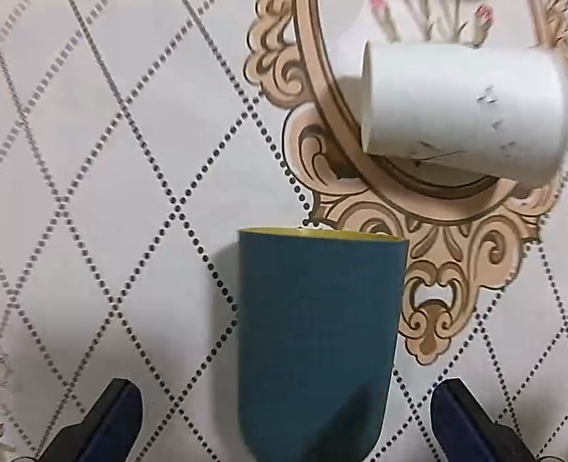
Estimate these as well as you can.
the spot at (x=395, y=59) distance from viewpoint (inches) ... 7
the table @ (x=121, y=95) distance from the tipped white paper cup @ (x=469, y=108) (inches) ... 8
camera-to-spot at (x=531, y=388) distance (inches) ... 10
range the spot at (x=531, y=388) to the spot at (x=97, y=226) (inches) ... 13
farther object (the table @ (x=121, y=95) | the tipped white paper cup @ (x=469, y=108)) ... table
lens-to-spot at (x=533, y=408) distance (inches) ... 10
